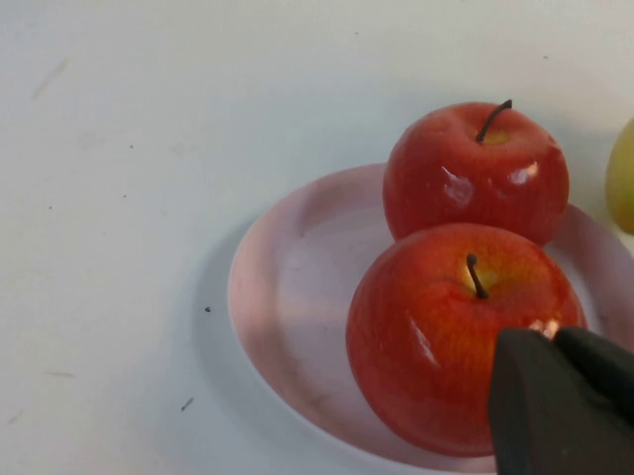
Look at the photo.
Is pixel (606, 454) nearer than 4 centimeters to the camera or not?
No
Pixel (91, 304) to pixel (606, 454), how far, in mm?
252
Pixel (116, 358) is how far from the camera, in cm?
25.9
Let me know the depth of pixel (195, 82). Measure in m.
0.436
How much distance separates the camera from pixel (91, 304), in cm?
28.1
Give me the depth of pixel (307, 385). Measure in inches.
9.8
